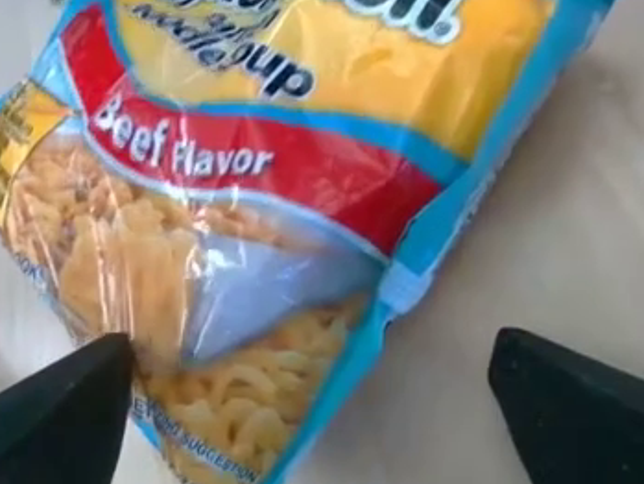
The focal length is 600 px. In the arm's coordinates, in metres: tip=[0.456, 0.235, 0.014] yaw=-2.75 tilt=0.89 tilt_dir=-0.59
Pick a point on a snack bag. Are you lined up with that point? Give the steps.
Snack bag: pixel (224, 174)
Spot straight below the gripper: (325, 361)
Offset right in the picture ~ -0.007 m
Offset up in the picture ~ 0.030 m
Picture right, in the arm's axes = (cos(yaw), sin(yaw)) = (cos(-2.75), sin(-2.75)) = (-0.924, -0.382)
Picture up, in the arm's axes = (-sin(yaw), cos(yaw)) = (0.382, -0.924)
Move = offset right * picture right + offset up * picture up = -0.007 * (-0.924, -0.382) + 0.030 * (0.382, -0.924) = (0.018, -0.025) m
Target = tip + move = (0.456, 0.235) + (0.018, -0.025) = (0.474, 0.210) m
Distance to move = sqrt(0.018**2 + (-0.025)**2) = 0.031 m
Lined up (within 0.02 m)? 0.031 >= 0.02, so no
